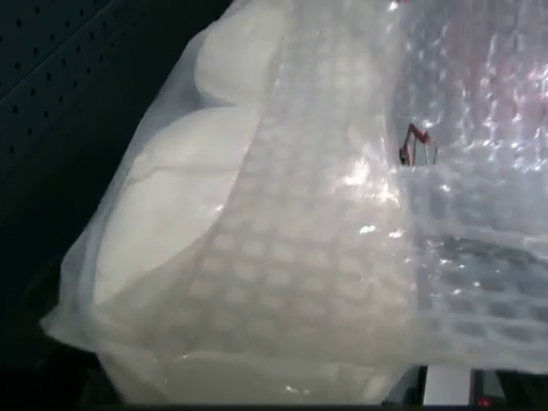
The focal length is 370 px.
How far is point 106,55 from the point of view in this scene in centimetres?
38.1

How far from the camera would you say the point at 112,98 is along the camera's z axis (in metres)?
0.358

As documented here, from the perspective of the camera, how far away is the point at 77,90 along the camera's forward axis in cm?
35.0

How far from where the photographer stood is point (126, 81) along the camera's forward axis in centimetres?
37.6

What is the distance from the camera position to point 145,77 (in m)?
0.383
